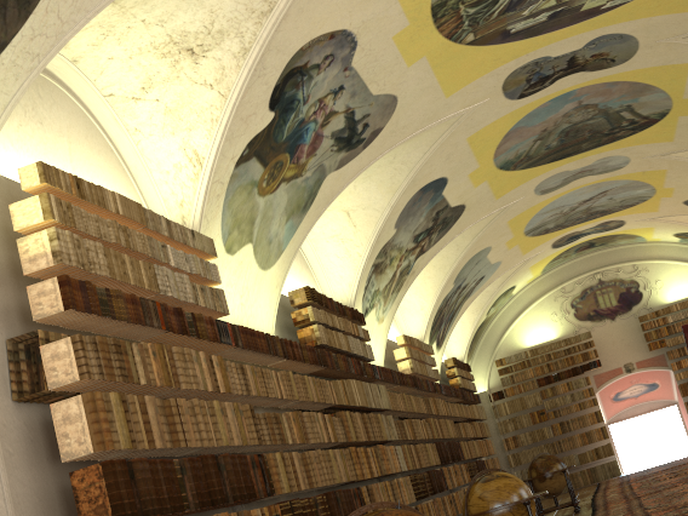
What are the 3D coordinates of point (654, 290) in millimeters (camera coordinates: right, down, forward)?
(10637, 1104, 36106)

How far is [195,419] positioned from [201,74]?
3.96 metres

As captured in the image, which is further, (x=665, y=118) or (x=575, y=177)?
(x=575, y=177)

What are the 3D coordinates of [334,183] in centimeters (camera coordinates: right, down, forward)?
(-13, -114, 1649)

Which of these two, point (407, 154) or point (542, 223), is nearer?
point (407, 154)

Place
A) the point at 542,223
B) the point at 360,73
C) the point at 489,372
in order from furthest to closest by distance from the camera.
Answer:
the point at 489,372, the point at 542,223, the point at 360,73

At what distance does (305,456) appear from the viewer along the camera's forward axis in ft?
44.1

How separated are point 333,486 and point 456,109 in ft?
21.4

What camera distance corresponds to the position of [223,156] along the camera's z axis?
12.8m

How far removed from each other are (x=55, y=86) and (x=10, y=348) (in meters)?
3.59

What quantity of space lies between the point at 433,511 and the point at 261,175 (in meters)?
9.26

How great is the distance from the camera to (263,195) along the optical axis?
1436cm

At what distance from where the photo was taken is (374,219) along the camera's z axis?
19713 mm

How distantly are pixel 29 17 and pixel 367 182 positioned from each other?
1081 centimetres

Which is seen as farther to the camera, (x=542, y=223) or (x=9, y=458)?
(x=542, y=223)

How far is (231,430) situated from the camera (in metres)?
11.2

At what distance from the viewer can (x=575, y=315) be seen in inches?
1441

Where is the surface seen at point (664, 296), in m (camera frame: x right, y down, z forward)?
(10.94, 1.31, 36.01)

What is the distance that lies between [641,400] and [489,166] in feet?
62.7

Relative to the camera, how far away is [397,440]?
19.6m

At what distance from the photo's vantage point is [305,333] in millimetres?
16295

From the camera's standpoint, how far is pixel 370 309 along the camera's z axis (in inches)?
853

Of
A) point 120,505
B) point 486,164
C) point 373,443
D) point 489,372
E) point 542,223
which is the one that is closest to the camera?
point 120,505
